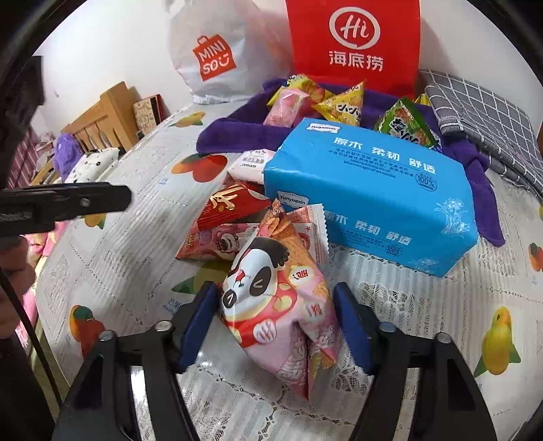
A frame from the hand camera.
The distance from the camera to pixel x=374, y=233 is 12.7 centimetres.
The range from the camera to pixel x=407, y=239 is 11.5 centimetres.
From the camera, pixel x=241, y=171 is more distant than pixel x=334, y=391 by 9.3 centimetres.
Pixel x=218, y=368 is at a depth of 10.8 centimetres.
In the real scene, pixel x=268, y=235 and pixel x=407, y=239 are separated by 8.9 centimetres, point to point.
